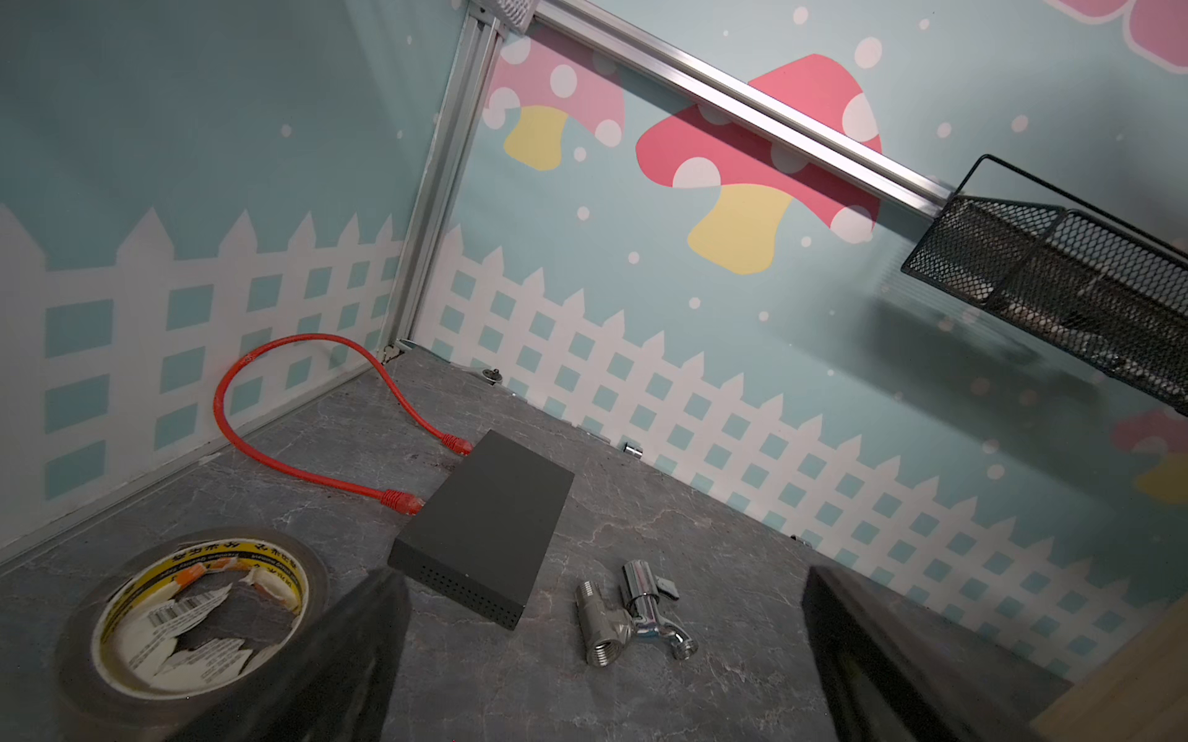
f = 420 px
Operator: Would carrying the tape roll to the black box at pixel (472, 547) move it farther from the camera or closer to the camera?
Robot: farther
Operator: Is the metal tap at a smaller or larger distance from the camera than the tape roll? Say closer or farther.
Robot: farther
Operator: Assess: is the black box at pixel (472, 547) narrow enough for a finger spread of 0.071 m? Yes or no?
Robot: no
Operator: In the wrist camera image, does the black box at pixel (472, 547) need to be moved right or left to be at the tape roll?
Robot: left
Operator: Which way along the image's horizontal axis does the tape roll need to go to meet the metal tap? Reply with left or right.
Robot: right
